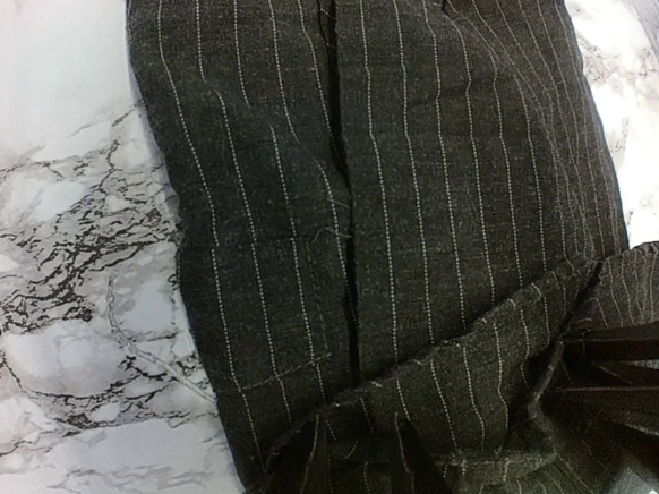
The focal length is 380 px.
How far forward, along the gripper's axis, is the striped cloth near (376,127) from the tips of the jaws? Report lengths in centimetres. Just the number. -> 5.3
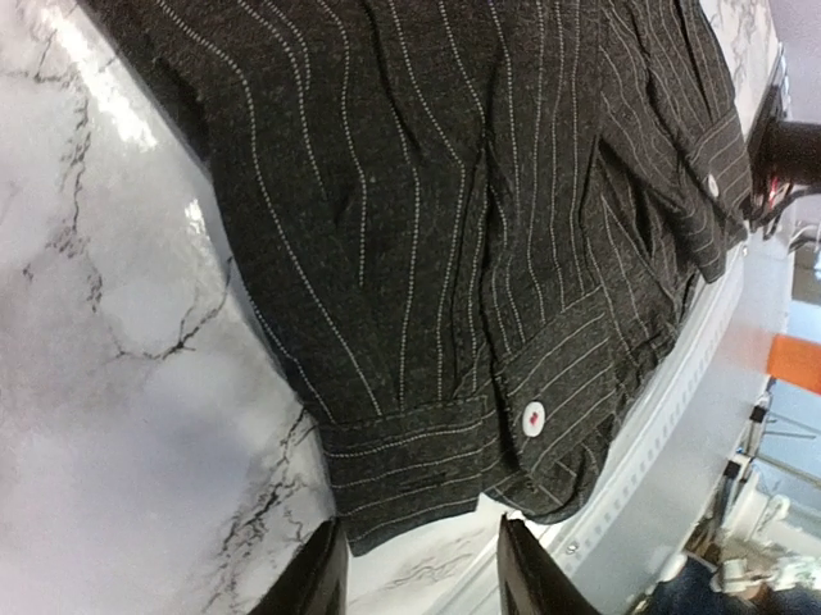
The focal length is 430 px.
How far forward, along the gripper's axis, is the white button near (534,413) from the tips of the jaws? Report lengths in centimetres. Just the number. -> 4.6
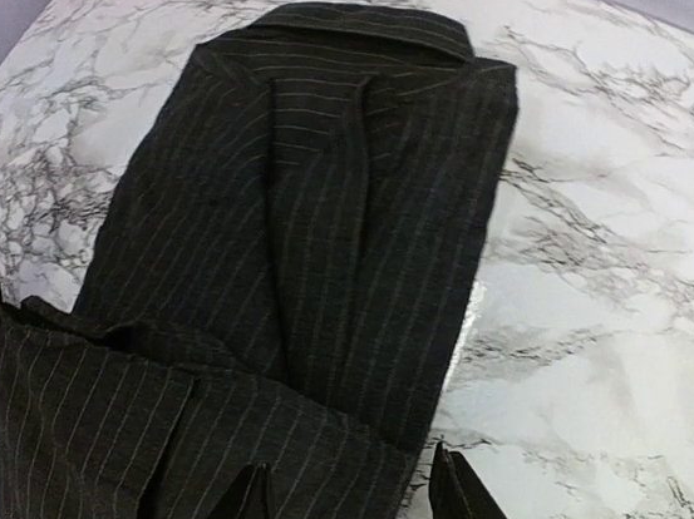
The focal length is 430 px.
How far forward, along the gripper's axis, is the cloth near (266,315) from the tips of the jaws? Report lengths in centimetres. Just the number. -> 11.4
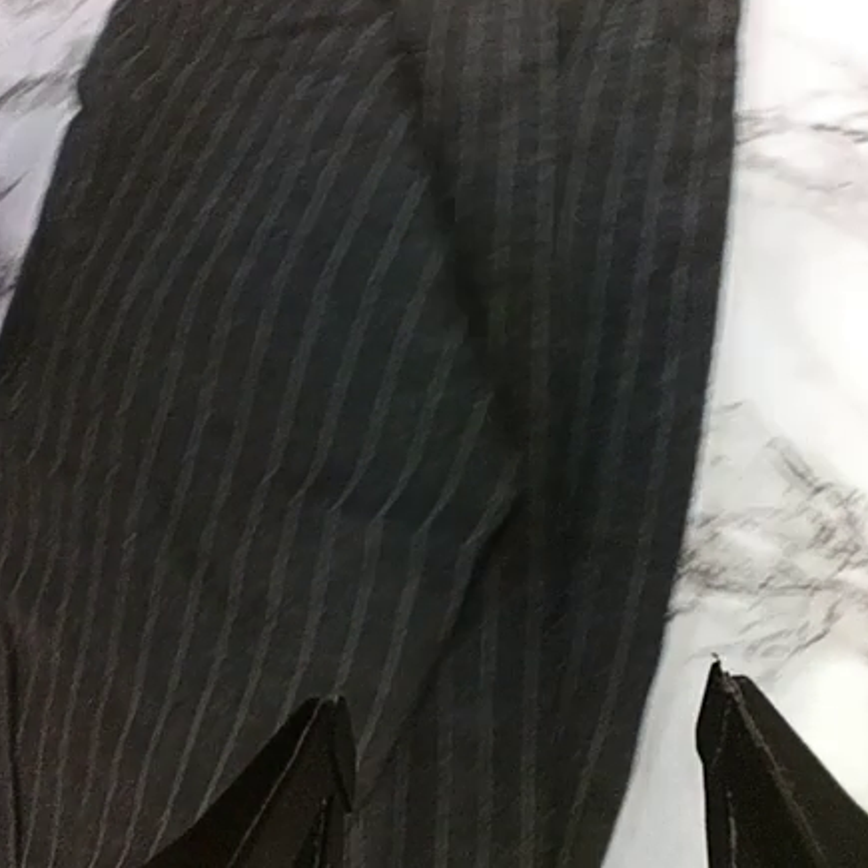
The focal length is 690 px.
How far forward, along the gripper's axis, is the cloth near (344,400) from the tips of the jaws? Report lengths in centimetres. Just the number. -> 9.9
